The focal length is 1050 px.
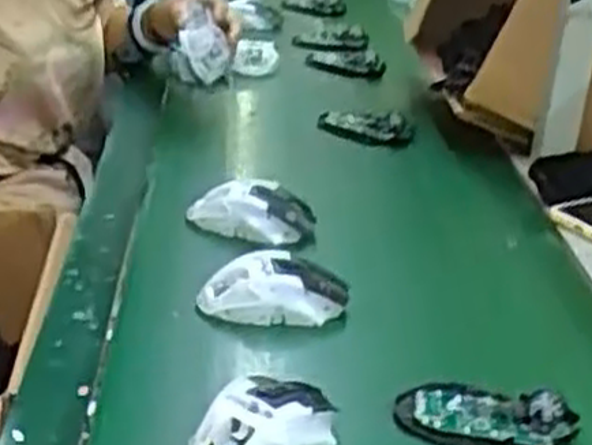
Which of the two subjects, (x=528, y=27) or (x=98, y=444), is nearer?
(x=98, y=444)

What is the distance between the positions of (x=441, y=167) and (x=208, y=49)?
1.024 feet

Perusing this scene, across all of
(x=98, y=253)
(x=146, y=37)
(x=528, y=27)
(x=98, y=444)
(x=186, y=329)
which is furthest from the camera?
(x=146, y=37)

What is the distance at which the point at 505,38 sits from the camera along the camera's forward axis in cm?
114.5

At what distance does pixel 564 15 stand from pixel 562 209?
0.203 m

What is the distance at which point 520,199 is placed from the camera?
3.849ft

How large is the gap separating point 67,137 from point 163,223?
378 millimetres

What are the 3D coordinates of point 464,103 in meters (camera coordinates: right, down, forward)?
(0.190, -0.135, 1.205)

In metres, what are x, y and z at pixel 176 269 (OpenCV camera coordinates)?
(-0.101, 0.040, 0.877)

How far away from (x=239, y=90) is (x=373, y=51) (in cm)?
24.3

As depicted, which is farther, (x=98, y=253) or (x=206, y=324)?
(x=98, y=253)

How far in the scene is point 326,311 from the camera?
825mm

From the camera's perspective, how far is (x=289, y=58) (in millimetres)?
1563

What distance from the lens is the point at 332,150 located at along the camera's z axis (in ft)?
3.975

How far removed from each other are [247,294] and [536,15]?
519mm

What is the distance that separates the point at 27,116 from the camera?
1235 millimetres

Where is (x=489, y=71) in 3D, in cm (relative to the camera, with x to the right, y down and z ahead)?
(21.3, -16.7, 118.2)

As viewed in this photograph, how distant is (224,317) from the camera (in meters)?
0.804

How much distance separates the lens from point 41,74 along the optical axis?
119.1 cm

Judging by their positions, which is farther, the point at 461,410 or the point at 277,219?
the point at 277,219

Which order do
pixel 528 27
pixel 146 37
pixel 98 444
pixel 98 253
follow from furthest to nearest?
pixel 146 37
pixel 528 27
pixel 98 253
pixel 98 444

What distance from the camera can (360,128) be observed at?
49.51 inches

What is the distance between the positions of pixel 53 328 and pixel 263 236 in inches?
9.30
